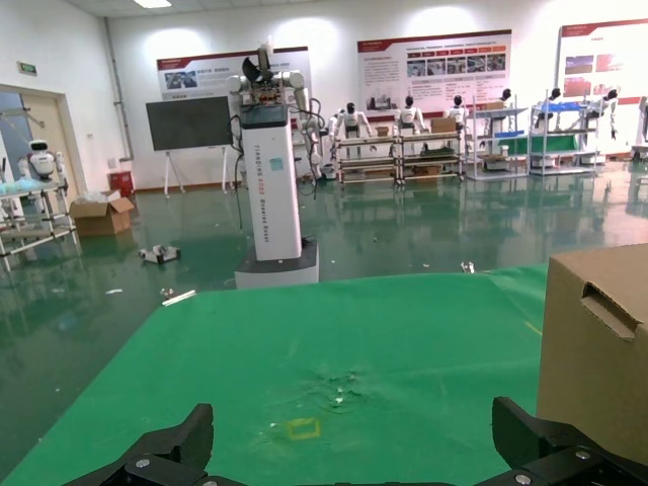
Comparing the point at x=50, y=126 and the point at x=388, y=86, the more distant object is the point at x=388, y=86.
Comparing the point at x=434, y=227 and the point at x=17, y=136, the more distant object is the point at x=17, y=136.
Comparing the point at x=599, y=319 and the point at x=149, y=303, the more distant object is the point at x=149, y=303.
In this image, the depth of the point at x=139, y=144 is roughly 6.8 metres.
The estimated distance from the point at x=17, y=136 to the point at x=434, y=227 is 5.3 metres.
